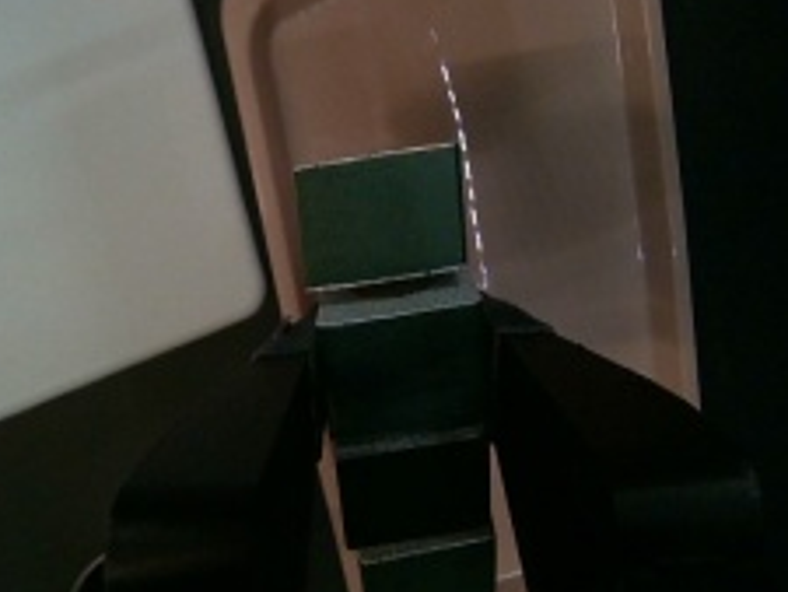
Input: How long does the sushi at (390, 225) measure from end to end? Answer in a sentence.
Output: The real-world length of the sushi at (390, 225) comes to approximately 3.3 centimeters.
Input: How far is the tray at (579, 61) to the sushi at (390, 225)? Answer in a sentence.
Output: Between the tray at (579, 61) and the sushi at (390, 225), the distance is 12.3 centimeters.
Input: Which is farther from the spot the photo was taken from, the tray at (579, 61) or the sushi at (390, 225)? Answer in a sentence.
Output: Of the tray at (579, 61) and the sushi at (390, 225), the camera is farther from the tray.
